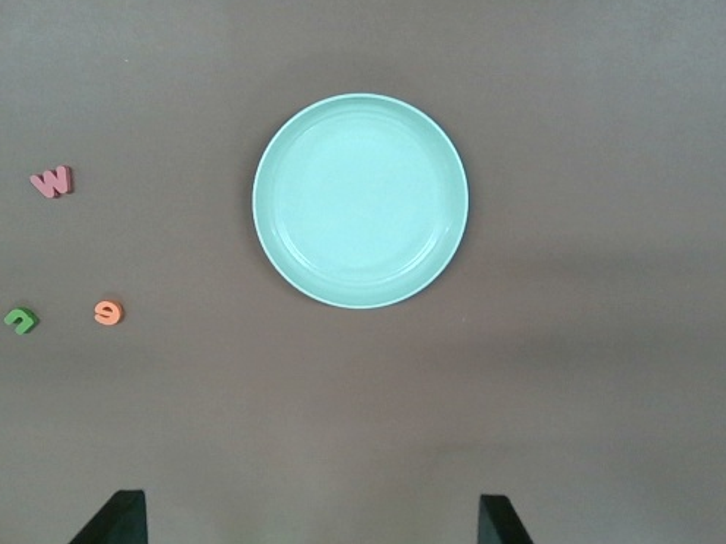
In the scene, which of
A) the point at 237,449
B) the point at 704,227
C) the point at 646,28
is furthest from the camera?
the point at 237,449

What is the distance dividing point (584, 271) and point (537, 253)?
0.052 m

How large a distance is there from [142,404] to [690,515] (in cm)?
64.3

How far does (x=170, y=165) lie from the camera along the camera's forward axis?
1.757 ft

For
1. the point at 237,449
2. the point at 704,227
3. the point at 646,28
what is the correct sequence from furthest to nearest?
1. the point at 237,449
2. the point at 704,227
3. the point at 646,28

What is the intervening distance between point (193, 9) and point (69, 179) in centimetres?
19.5

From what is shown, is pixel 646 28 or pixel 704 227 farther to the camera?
pixel 704 227

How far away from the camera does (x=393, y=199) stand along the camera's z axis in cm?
54.5

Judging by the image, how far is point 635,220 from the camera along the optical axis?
21.97 inches

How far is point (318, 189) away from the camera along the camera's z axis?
540mm

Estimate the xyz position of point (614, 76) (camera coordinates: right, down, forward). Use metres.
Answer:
(0.227, -0.176, 0.523)

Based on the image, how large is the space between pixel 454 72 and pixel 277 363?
0.333m

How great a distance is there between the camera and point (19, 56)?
0.507m

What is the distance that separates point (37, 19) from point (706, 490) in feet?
2.772

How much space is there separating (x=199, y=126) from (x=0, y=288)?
26.7cm

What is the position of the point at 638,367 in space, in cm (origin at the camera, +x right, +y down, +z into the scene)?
(29.4, 10.3, 60.0)

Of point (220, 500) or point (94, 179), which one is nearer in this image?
point (94, 179)

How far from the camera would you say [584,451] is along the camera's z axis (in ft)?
2.057

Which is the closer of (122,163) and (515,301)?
(122,163)

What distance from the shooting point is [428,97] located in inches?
20.63

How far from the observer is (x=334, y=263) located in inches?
22.04

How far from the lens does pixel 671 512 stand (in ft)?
2.138

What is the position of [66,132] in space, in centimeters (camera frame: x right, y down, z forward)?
(-27.5, -12.9, 52.5)
